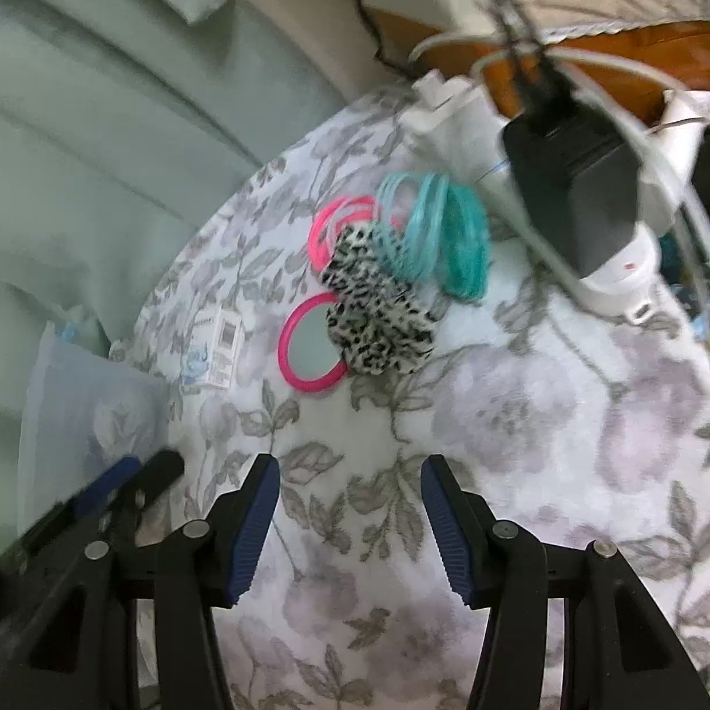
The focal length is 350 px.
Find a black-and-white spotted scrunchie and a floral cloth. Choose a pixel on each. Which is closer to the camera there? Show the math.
Black-and-white spotted scrunchie: pixel (373, 303), depth ≈ 16.8 cm
Floral cloth: pixel (589, 427), depth ≈ 13.1 cm
Comparison: 13.1 < 16.8
Answer: floral cloth
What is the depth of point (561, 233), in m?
0.110
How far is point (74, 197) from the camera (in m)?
0.293
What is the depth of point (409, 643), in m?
0.146
